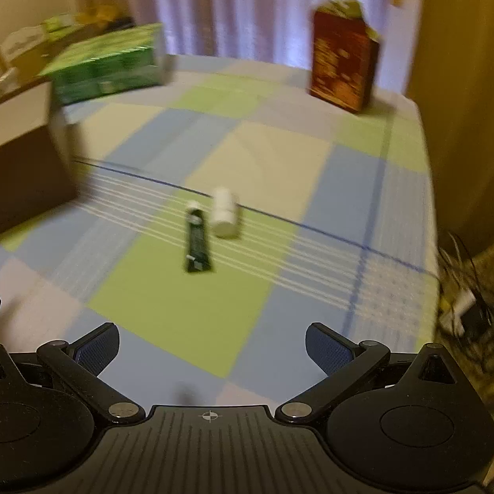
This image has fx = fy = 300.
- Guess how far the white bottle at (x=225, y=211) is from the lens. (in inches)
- 11.4 inches or so.
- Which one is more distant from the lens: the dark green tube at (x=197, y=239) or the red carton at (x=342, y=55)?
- The red carton lies farther out.
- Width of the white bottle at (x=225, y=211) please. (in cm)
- About 3.1 centimeters, judging by the image.
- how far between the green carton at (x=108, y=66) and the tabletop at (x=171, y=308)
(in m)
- 0.498 meters or so.
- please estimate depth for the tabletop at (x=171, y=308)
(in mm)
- Approximately 259 millimeters.
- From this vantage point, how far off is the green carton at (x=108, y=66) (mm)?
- 475 millimeters, roughly.
